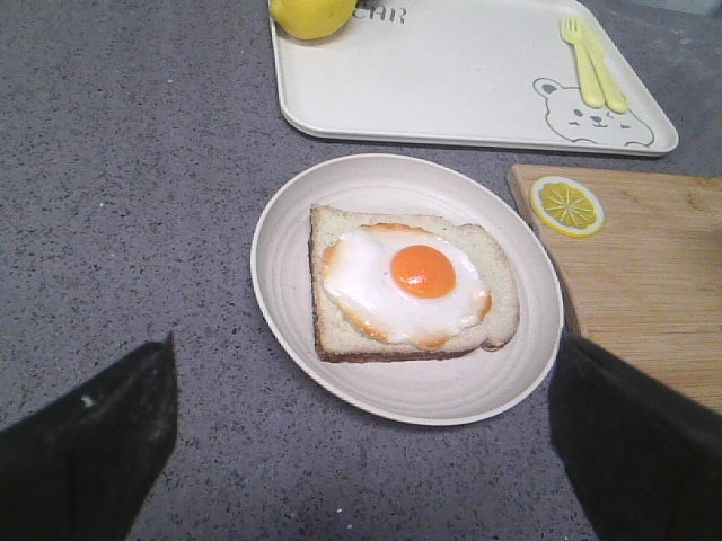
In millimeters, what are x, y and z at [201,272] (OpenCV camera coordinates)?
(-98, 16, 338)

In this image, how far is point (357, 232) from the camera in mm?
351

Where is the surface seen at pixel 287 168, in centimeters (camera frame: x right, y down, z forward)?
(-5.5, -5.7, 40.8)

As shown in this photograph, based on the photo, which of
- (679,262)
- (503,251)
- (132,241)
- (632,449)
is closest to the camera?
(632,449)

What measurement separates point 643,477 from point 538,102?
501mm

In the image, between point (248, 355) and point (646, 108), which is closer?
point (248, 355)

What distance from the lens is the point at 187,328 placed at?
0.314 m

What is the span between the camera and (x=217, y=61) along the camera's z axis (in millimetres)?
464

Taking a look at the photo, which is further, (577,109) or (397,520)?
(577,109)

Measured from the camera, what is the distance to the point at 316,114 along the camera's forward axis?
1.470 feet

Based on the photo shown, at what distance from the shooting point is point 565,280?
1.249 feet

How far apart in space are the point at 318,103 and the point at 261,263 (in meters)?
0.184

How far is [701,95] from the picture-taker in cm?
61.4

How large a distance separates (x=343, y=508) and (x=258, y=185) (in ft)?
0.714

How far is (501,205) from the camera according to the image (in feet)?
1.285

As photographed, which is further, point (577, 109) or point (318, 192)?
point (577, 109)

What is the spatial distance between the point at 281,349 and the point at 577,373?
24.4 cm

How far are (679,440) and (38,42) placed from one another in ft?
1.627

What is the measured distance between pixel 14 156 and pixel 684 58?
0.695 metres

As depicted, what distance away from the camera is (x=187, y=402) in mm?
288

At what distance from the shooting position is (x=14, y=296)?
11.93 inches

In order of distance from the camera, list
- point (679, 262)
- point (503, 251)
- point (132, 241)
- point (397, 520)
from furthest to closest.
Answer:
point (679, 262) → point (503, 251) → point (132, 241) → point (397, 520)

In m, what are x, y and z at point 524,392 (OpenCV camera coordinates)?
(0.091, 0.083, 0.312)
